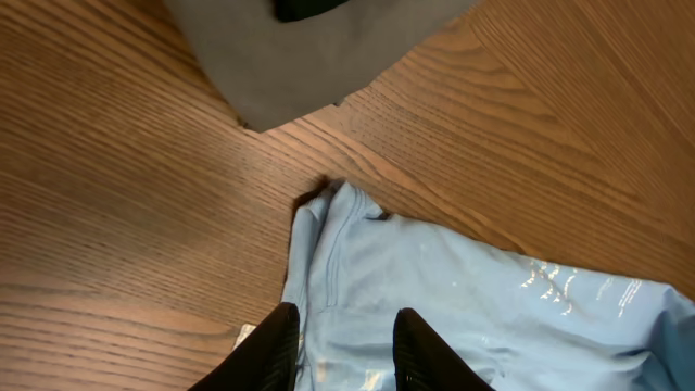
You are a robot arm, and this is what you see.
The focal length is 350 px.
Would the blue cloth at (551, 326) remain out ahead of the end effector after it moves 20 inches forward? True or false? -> False
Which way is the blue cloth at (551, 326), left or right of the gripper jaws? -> It's right for the blue cloth at (551, 326).
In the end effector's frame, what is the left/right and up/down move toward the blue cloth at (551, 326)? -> Go 9.2 inches right and 9.4 inches down.
